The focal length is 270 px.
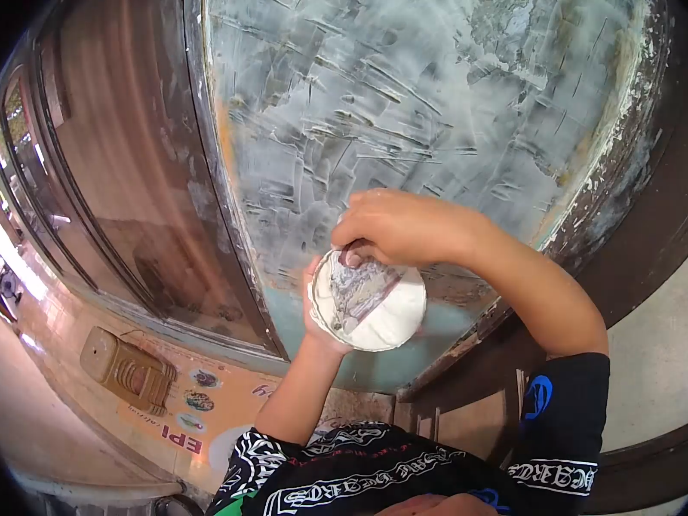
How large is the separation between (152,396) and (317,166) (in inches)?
65.09

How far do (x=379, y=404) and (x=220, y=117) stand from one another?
1553 millimetres

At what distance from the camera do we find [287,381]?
0.34 meters

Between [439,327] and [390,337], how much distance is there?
0.43 m

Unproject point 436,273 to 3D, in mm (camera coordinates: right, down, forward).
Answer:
(186, 31, 510)

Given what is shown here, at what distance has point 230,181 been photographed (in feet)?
1.35

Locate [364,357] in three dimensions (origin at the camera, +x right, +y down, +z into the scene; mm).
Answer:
(79, 390, 988)

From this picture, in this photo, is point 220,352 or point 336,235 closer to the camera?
point 336,235

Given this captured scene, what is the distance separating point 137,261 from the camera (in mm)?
1308

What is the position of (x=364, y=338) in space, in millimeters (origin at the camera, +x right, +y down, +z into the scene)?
(25, 100, 320)

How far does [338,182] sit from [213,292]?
156.4cm

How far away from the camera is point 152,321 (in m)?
1.24

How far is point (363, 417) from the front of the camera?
51.65 inches

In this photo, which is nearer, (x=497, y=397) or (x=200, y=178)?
(x=200, y=178)

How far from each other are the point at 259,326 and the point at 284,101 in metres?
0.79

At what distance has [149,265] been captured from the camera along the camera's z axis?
4.299 ft

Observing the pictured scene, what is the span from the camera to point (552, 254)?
14.11 inches

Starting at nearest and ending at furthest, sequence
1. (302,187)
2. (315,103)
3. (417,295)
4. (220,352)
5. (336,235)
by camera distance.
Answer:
(336,235) → (315,103) → (417,295) → (302,187) → (220,352)

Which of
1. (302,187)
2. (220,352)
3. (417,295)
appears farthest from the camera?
(220,352)

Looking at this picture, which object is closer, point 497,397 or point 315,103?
point 315,103

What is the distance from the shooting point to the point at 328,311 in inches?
12.99

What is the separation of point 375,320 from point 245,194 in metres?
0.30

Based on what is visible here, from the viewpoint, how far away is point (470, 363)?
771mm
